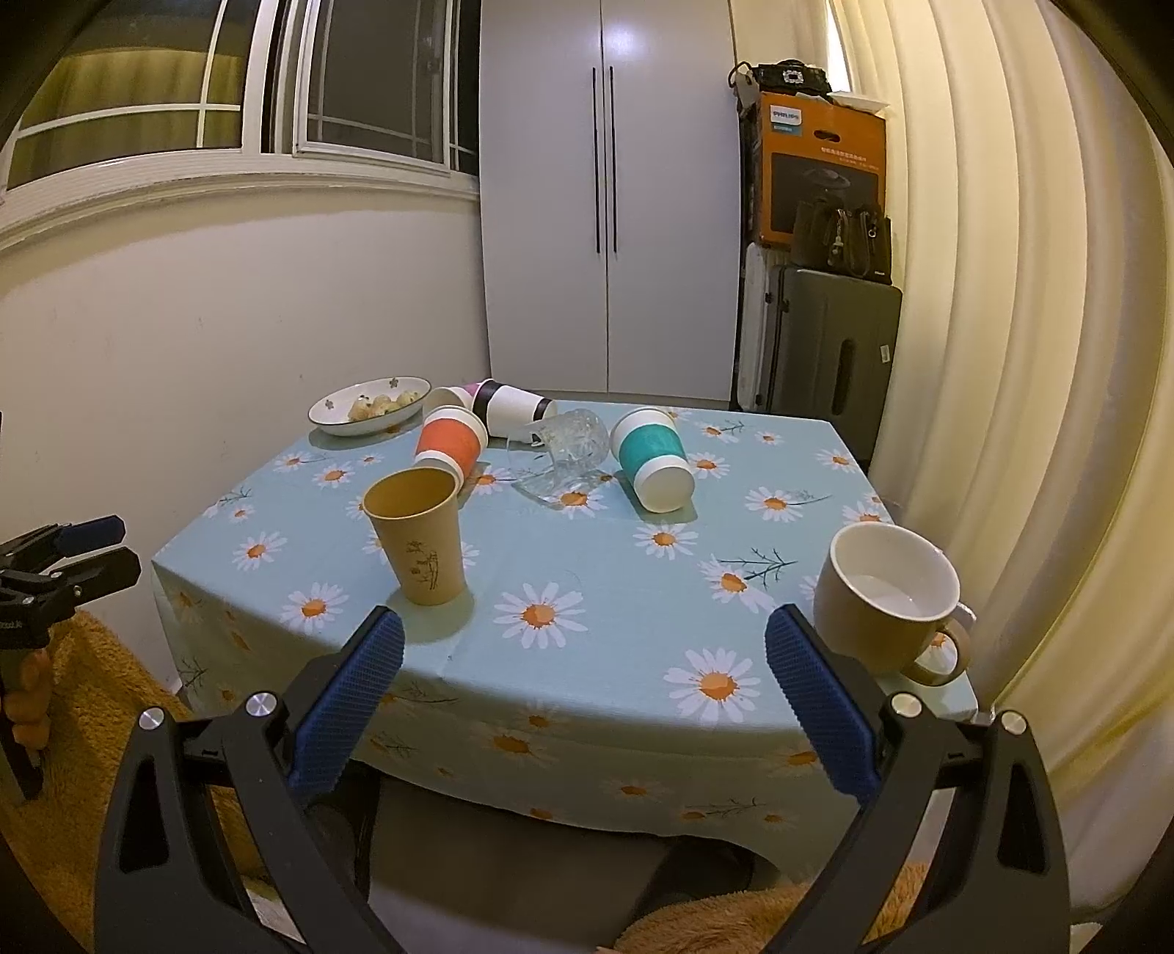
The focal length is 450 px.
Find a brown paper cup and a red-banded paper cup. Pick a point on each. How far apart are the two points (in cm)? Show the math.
Brown paper cup: at (397, 498), depth ≈ 32.2 cm
Red-banded paper cup: at (454, 439), depth ≈ 44.6 cm
Difference in the image plane ≈ 5.9 cm
Depth difference = 44.6 - 32.2 = 12.4 cm
Total distance = sqrt(difference in the image plane^2 + depth difference^2) = sqrt(5.9^2 + 12.4^2) = 13.7 cm
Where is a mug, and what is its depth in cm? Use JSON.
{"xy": [886, 591], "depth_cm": 27.7}
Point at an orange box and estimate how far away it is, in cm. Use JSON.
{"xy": [813, 147], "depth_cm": 94.8}
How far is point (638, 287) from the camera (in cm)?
159.3
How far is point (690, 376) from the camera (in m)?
1.737
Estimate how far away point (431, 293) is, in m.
1.382
